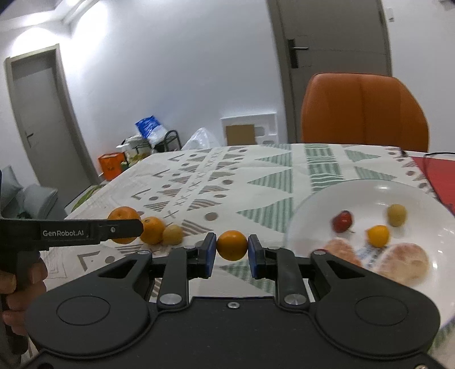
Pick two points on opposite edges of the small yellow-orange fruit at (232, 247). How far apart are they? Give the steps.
Actual span ~ 2.0 cm
Endpoints: (232, 230), (232, 261)
Span in the image = 261 - 230 = 31 px
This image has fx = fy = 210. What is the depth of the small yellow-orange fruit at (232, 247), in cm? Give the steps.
Depth = focal length * actual span / span in the image = 210 * 2.0 / 31 = 13.5 cm
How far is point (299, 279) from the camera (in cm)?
6.8
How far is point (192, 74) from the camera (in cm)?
161.4
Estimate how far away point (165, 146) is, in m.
1.825
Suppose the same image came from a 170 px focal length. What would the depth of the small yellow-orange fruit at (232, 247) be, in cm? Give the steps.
Depth = focal length * actual span / span in the image = 170 * 2.0 / 31 = 11.0 cm
